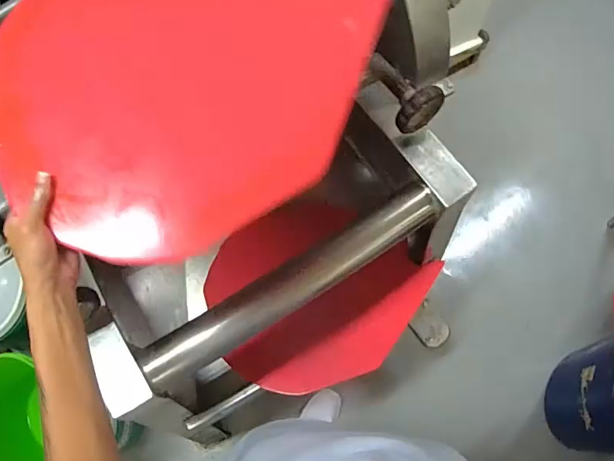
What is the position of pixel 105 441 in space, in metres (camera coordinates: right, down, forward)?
(-0.194, 0.209, 0.405)

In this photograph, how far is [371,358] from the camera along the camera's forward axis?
0.955m

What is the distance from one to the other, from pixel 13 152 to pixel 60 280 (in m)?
0.147

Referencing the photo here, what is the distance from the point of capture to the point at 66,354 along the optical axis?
0.410 meters

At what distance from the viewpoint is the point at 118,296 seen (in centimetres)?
106.0

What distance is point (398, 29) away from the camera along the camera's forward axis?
2.499ft

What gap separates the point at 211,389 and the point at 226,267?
28.0 cm

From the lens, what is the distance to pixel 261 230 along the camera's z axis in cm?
110.4

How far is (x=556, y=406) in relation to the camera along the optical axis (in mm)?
1250

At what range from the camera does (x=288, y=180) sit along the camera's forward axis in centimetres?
48.7

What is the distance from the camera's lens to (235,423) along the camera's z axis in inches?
54.67

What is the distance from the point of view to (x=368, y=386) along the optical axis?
1306mm

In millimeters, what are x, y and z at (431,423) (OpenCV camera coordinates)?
(312, 492, 1115)

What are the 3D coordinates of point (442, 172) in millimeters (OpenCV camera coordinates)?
(236, -98, 805)
